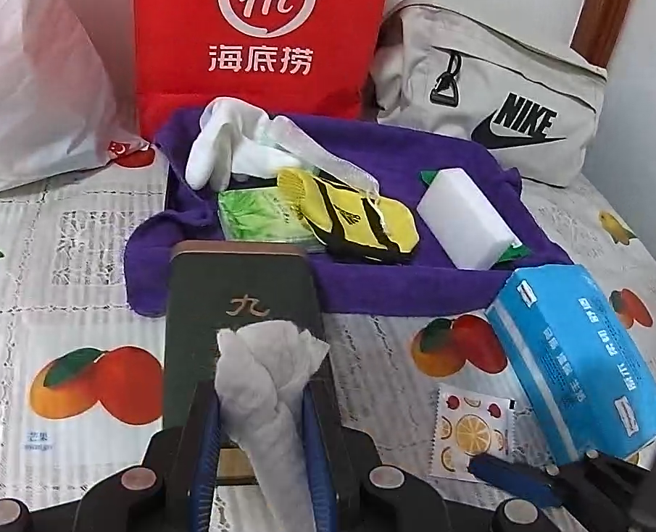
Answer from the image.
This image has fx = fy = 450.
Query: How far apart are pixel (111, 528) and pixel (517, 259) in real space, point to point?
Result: 39.2 centimetres.
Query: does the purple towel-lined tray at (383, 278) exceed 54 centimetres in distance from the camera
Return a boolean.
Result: False
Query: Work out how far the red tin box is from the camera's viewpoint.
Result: I don't see the red tin box anywhere in the frame.
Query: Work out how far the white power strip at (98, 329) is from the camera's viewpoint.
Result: I can't tell, because I don't see any white power strip.
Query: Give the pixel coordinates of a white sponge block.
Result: (467, 220)
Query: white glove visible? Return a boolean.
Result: True
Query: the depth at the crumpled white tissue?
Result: 11.0 centimetres.
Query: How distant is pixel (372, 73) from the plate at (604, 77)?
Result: I can't see the plate here.
